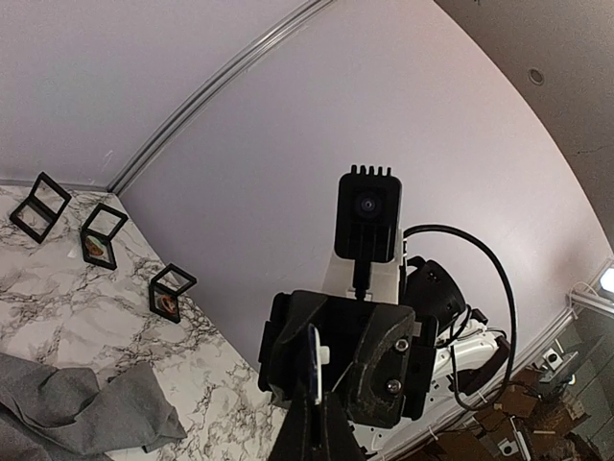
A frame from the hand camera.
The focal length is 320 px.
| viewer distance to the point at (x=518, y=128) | 65 centimeters |
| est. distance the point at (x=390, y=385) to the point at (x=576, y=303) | 83 centimeters |
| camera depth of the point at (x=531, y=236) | 66 centimeters |
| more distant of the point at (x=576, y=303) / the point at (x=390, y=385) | The point at (x=576, y=303) |
